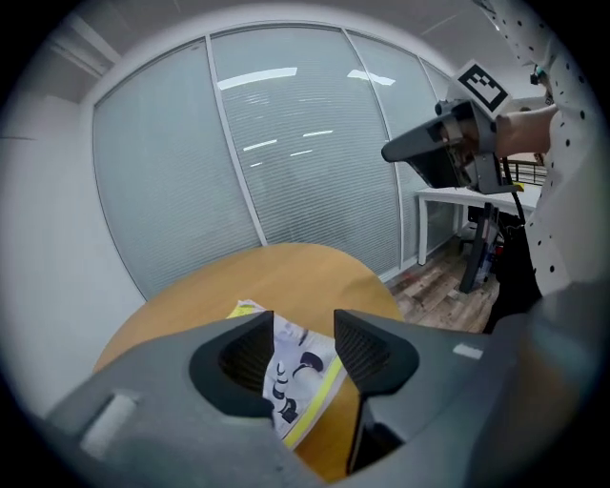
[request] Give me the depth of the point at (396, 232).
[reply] 44.6 inches
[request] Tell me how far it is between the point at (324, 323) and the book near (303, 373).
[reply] 3.8 inches
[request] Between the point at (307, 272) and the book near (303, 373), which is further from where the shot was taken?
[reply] The point at (307, 272)
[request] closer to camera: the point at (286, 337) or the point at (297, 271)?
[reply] The point at (286, 337)
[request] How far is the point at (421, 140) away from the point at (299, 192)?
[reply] 30.3 inches
